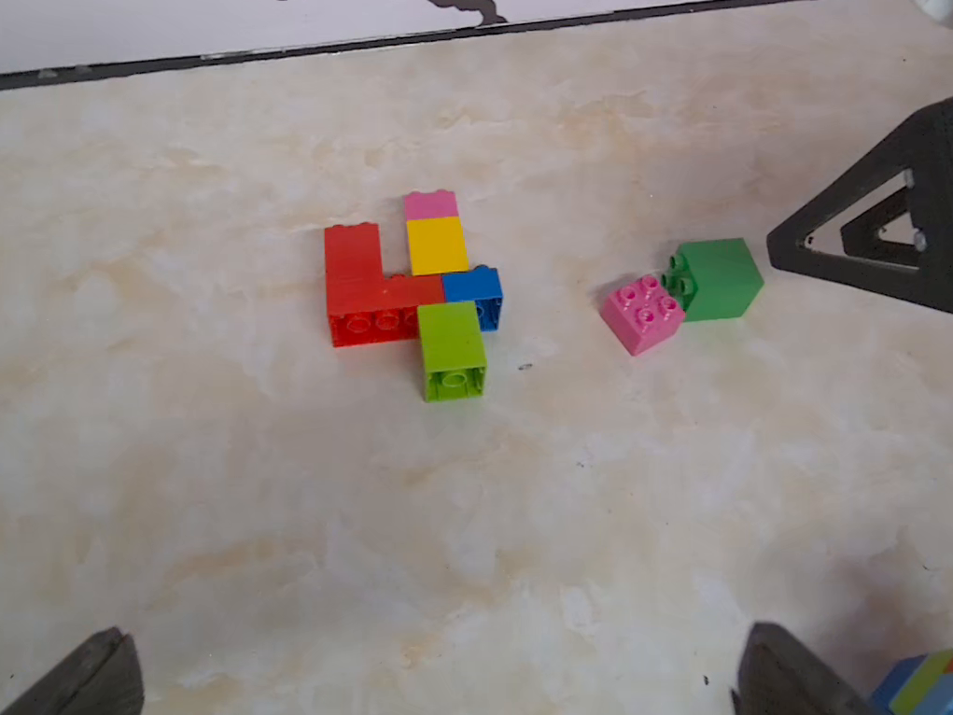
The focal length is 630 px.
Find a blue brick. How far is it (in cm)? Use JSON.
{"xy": [468, 287], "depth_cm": 34.1}
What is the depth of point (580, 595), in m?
0.288
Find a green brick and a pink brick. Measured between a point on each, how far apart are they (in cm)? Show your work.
Green brick: at (455, 365), depth ≈ 31.5 cm
Pink brick: at (642, 315), depth ≈ 34.6 cm
Difference across the image ≈ 10.7 cm
Depth difference = 34.6 - 31.5 = 3.1 cm
Distance = √(difference across the image² + depth difference²) = √(10.7² + 3.1²) = 11.1 cm
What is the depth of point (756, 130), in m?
0.461
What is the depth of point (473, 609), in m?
0.284
